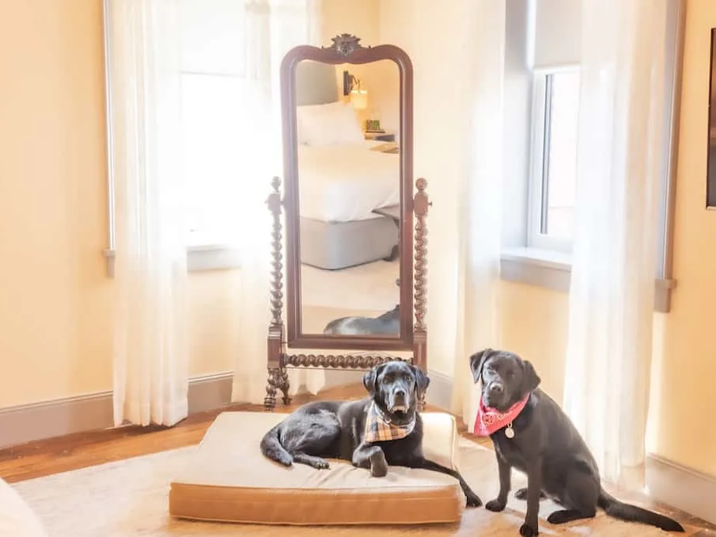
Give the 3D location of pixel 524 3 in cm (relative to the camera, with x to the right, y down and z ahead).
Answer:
(74, -119, 355)

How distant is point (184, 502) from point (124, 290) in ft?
3.98

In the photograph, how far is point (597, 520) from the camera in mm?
2767

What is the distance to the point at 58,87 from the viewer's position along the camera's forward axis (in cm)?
348

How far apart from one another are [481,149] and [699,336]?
122 centimetres

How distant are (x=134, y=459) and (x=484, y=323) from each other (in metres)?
1.62

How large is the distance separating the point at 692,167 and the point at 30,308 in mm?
2786

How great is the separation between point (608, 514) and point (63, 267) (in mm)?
2503

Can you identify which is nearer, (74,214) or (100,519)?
(100,519)

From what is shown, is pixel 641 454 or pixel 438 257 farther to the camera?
pixel 438 257

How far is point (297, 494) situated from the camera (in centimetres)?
268

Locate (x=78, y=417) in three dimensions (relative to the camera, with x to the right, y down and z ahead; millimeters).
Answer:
(-1297, 691, 3687)

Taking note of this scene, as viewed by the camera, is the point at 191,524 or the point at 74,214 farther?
the point at 74,214

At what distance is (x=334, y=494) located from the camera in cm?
267

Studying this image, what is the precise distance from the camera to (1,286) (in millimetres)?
3454

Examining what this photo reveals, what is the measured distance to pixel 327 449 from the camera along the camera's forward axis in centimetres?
297

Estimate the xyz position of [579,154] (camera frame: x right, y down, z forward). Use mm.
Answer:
(838, -433, 3001)

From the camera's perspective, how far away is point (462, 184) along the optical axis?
11.7 ft

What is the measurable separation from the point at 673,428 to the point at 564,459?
1.69 ft

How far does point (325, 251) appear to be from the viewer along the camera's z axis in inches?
142

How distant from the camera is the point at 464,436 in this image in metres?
3.60
